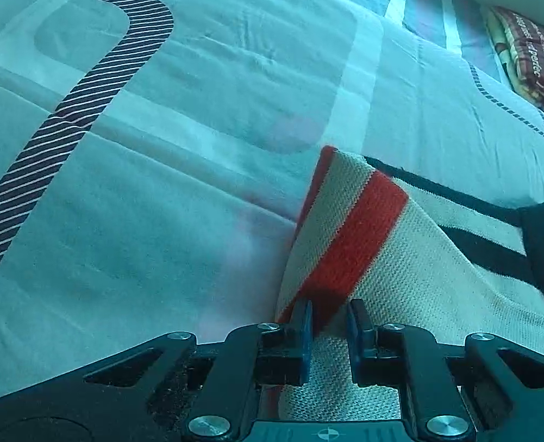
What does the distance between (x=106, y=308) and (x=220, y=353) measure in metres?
0.081

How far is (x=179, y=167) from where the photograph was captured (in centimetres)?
19.2

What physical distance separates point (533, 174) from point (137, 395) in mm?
323

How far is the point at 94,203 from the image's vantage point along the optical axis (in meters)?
0.171

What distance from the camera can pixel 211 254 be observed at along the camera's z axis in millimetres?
176

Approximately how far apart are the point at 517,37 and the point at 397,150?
1274mm

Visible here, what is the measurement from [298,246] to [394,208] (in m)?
0.044

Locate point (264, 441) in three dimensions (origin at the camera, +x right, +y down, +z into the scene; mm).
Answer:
(-2, 36, 59)

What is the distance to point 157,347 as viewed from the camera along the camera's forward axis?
91mm

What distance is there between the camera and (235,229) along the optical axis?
18.5 cm

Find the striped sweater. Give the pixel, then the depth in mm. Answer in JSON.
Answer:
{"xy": [437, 270], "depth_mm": 165}

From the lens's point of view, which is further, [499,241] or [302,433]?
[499,241]

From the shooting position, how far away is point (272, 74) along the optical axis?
24.2cm

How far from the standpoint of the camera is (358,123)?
9.48 inches

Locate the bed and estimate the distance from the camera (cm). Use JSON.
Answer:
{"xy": [165, 106], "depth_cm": 20.7}

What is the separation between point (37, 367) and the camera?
5.10 inches

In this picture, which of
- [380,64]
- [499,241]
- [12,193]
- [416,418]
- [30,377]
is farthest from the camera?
[380,64]

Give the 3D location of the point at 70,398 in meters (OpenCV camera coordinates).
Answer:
(-0.040, 0.034, 0.067)
